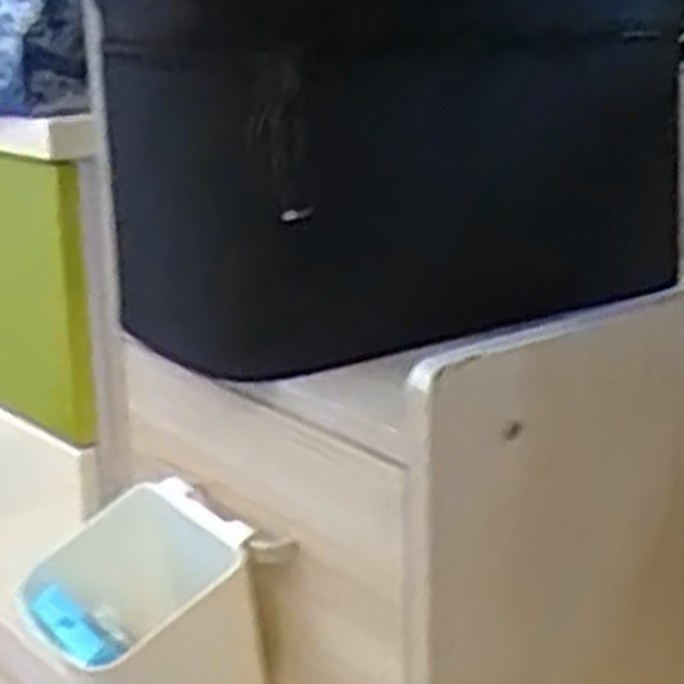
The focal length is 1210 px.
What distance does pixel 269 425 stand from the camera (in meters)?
0.650

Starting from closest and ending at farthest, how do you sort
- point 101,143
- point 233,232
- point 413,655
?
point 413,655 → point 233,232 → point 101,143

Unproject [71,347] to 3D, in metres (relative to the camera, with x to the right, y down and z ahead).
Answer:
(-0.173, 0.003, 0.778)

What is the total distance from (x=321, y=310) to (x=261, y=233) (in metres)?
0.055

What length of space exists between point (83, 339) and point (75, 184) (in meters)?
0.099

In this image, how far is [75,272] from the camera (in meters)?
0.761

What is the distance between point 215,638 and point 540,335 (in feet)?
0.768

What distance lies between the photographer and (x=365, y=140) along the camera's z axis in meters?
0.697

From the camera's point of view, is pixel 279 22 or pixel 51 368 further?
pixel 51 368

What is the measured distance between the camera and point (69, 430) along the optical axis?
2.595 feet

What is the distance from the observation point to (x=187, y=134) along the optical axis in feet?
2.167

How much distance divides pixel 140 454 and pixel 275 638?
151mm

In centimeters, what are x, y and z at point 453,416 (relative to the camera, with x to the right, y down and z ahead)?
(5.0, 3.3, 54.0)

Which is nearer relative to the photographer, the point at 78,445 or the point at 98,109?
the point at 98,109

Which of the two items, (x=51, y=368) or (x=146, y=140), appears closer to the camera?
(x=146, y=140)

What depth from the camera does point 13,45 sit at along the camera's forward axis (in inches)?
28.31

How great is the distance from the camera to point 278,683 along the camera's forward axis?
0.677m

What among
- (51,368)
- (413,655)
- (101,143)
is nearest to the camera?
(413,655)

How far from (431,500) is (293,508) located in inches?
4.33

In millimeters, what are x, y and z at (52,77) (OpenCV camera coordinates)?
(-174, -159, 726)

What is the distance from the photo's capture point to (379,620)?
0.597m

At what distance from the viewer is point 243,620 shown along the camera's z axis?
2.126ft

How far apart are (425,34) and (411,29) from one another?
11mm
